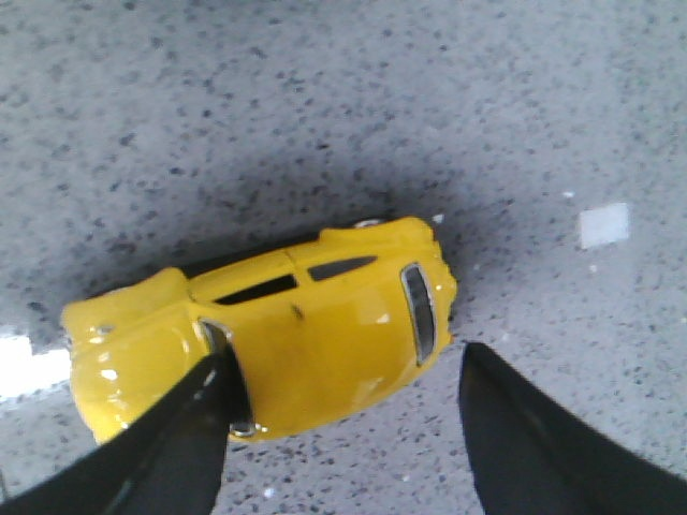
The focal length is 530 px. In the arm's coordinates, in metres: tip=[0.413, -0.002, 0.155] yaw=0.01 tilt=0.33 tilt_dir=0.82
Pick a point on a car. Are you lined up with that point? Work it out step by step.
Car: at (325, 324)
Spot straight below the gripper: (350, 385)
Error right in the picture ≈ -0.005 m
Error up in the picture ≈ 0.015 m
Picture right, in the arm's axes = (cos(yaw), sin(yaw)) = (cos(0.01), sin(0.01)) = (1.000, 0.010)
Picture up, in the arm's axes = (-sin(yaw), cos(yaw)) = (-0.010, 1.000)
Move = error right · picture right + error up · picture up = -0.005 · (1.000, 0.010) + 0.015 · (-0.010, 1.000) = (-0.005, 0.015) m
New position = tip + move = (0.413, -0.002) + (-0.005, 0.015) = (0.408, 0.013) m
Distance to move = √((-0.005)² + 0.015²) = 0.016 m
Lined up (within 0.02 m)? 0.016 < 0.02, so yes
